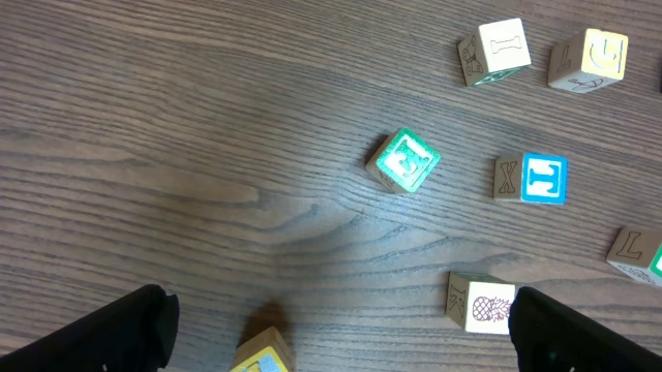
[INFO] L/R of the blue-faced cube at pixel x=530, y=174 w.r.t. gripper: right
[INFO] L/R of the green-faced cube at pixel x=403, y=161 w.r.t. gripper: right
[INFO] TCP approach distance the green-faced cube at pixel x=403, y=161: 117 millimeters
